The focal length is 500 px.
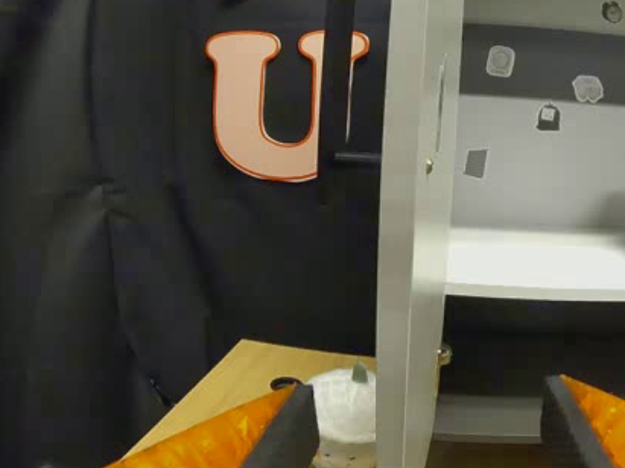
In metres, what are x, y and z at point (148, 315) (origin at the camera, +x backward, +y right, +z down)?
(-1.117, -0.401, 0.228)

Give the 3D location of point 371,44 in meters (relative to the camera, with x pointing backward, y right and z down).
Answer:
(-0.802, 0.095, -0.382)

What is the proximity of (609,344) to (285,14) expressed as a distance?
889 mm

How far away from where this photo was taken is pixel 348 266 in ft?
3.215

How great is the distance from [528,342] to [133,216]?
2.794 feet

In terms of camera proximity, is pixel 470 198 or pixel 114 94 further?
pixel 114 94

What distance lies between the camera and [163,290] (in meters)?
1.091

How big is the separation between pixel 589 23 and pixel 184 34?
2.674 feet

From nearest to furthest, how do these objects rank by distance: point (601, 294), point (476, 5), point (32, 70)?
1. point (601, 294)
2. point (476, 5)
3. point (32, 70)

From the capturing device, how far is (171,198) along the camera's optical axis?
1.075m

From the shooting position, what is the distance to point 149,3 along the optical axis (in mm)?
950

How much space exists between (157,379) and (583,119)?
1.181m

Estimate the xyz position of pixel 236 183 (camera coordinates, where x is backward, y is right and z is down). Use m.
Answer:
(-1.010, -0.162, -0.116)

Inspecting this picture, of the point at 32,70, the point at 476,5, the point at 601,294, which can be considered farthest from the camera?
the point at 32,70

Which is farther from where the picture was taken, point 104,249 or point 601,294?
point 104,249

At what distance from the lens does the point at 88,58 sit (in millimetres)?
982

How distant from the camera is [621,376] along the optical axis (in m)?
0.506

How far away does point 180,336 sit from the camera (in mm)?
1125

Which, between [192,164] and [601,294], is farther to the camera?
[192,164]

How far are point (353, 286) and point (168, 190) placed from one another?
1.556 ft

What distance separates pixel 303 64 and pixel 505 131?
1.459 feet

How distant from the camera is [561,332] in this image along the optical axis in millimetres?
646

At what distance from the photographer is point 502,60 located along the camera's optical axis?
24.34 inches
